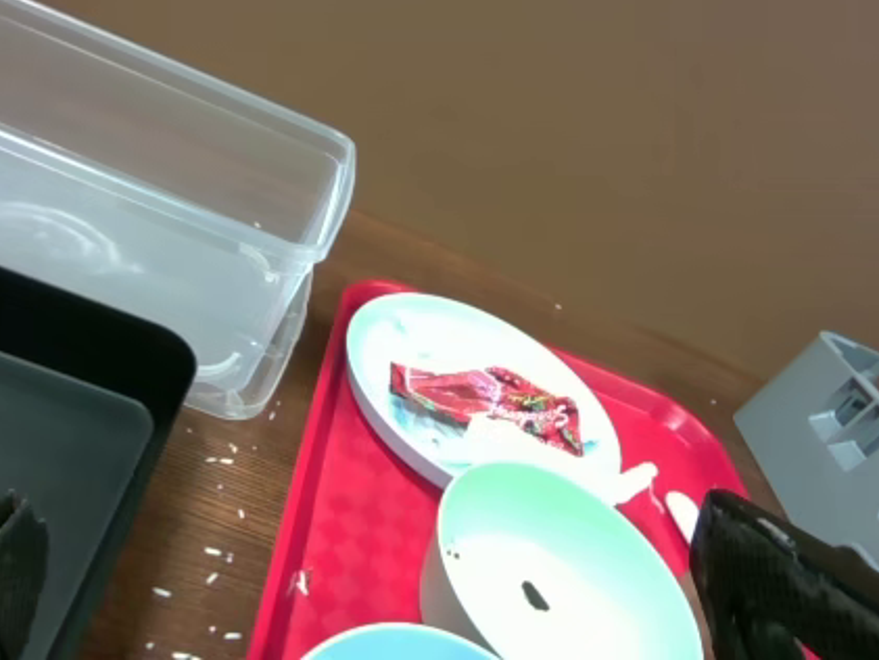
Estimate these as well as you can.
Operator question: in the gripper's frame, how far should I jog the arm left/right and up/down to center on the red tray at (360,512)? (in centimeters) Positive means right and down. (-0.4, 16.8)
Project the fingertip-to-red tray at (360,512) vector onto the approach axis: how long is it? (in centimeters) 17.3
